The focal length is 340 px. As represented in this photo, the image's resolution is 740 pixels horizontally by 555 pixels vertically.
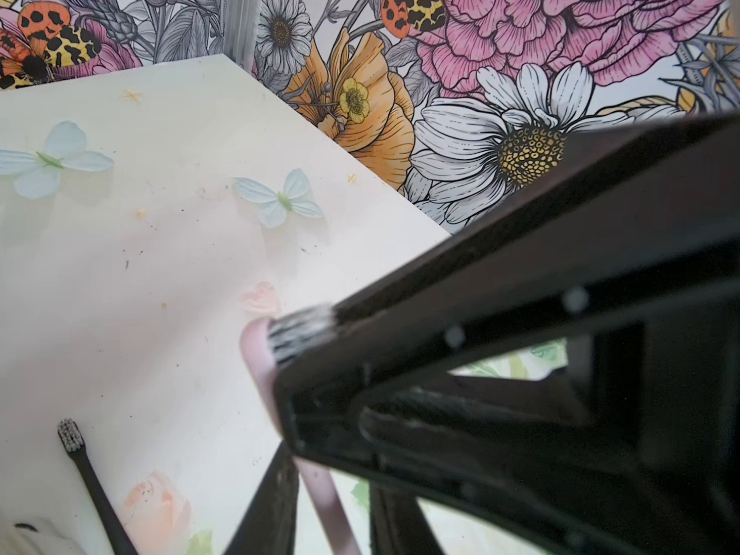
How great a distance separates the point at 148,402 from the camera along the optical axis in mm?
242

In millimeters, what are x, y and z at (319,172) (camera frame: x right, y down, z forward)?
(-75, -142, 478)

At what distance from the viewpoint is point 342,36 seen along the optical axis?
0.508 metres

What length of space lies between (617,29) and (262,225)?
43.0cm

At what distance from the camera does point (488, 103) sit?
47.1cm

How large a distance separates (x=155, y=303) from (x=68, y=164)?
183mm

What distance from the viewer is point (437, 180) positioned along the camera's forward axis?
1.846 feet

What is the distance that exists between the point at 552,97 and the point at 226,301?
0.444 metres

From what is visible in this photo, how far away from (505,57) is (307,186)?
29.1 cm

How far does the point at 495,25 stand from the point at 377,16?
0.162 metres

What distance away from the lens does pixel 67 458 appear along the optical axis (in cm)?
20.7

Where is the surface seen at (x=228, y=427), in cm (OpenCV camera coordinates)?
(-11.0, 10.8, 25.7)

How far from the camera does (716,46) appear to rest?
0.358 meters

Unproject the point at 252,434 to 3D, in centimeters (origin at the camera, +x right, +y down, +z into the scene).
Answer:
(-9.3, 11.4, 26.2)

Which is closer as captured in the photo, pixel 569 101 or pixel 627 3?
pixel 627 3

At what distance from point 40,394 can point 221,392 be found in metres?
0.120

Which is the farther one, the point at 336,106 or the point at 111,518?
the point at 336,106

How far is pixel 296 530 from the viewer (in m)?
0.070

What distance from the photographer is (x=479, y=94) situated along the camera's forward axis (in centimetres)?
46.8

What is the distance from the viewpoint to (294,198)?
0.428 m

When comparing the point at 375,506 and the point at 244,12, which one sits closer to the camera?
the point at 375,506

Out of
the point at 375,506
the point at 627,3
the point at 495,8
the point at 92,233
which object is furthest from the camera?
the point at 495,8

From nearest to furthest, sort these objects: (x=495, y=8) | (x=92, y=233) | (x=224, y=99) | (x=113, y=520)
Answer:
(x=113, y=520), (x=92, y=233), (x=495, y=8), (x=224, y=99)
